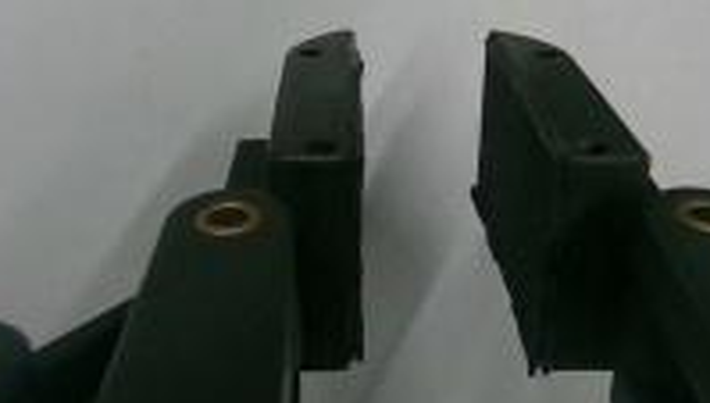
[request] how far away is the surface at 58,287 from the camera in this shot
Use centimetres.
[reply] 11
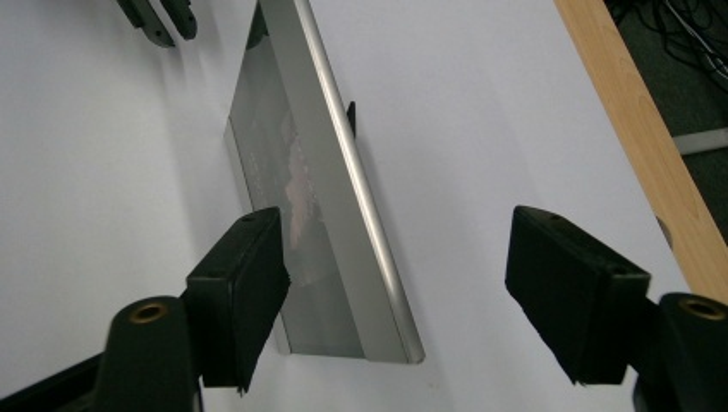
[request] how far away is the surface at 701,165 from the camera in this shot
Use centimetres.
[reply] 135
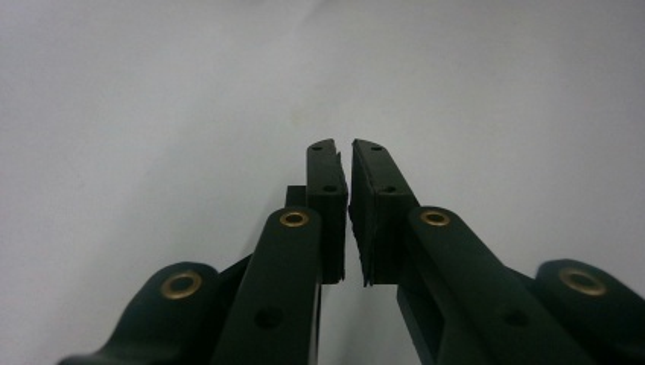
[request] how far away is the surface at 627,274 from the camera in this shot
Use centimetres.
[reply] 12
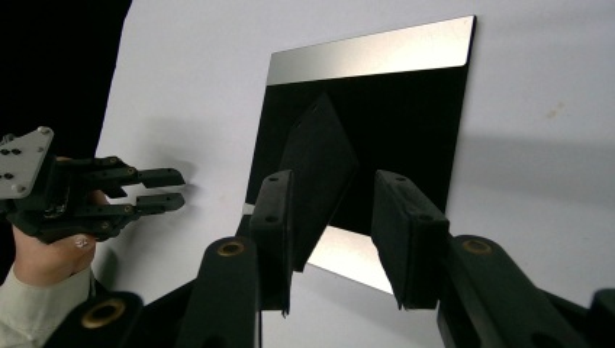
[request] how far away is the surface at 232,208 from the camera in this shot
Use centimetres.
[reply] 28
